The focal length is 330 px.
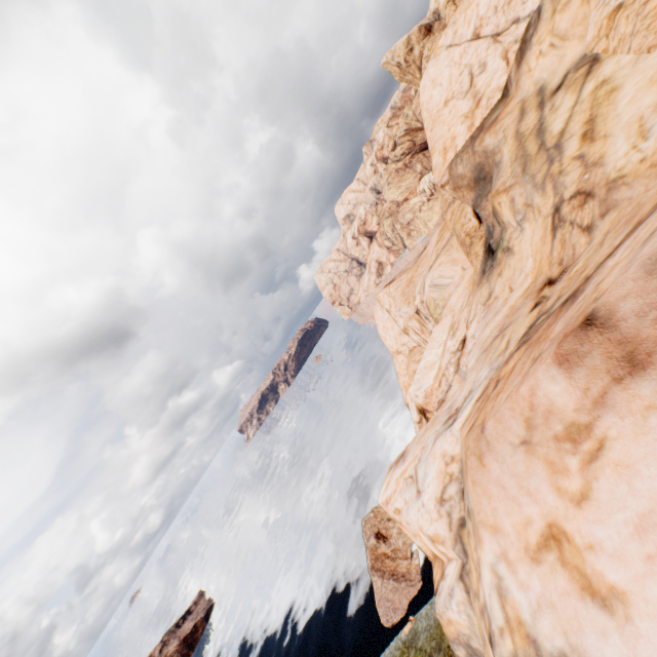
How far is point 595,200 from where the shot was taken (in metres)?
7.13

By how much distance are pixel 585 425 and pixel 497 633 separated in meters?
2.37

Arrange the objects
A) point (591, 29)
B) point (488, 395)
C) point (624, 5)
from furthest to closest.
point (591, 29) > point (624, 5) > point (488, 395)

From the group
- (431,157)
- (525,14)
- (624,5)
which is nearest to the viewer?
(624,5)

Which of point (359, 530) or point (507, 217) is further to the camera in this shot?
point (359, 530)

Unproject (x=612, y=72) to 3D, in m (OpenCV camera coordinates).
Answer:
(7.31, -6.60, 8.46)

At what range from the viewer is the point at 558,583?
290 cm

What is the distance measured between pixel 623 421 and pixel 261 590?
82.2 metres

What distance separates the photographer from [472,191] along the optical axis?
14.5m

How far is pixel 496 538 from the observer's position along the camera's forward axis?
3.69 m

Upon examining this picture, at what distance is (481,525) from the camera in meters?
3.92

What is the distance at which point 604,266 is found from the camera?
14.0ft

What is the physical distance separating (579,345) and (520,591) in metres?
2.53

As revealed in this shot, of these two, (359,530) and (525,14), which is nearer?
(525,14)

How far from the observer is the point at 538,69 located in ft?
36.6

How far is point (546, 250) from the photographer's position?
8.88 m

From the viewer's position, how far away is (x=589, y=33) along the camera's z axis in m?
9.34

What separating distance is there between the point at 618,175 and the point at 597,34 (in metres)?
5.79

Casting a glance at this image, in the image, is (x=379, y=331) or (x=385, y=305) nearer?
(x=385, y=305)

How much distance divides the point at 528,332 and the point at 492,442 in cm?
292

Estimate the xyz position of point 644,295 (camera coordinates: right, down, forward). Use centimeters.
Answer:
(274, -29, 286)

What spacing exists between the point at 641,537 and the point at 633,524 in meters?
0.09

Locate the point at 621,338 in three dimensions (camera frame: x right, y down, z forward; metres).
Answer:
(2.64, 0.09, 2.96)
